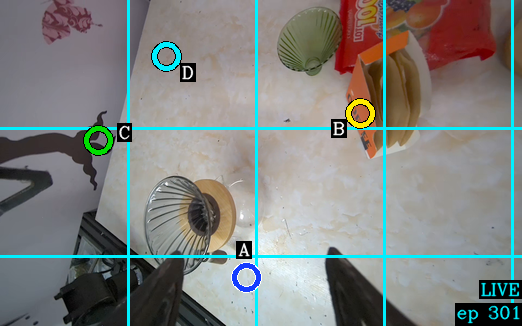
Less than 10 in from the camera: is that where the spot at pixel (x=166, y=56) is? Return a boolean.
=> False
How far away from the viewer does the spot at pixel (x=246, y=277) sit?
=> About 14.4 in
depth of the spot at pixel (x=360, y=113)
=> About 10.6 in
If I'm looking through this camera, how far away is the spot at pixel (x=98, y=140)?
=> About 23.8 in
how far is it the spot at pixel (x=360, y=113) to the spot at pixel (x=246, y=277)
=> About 13.7 in
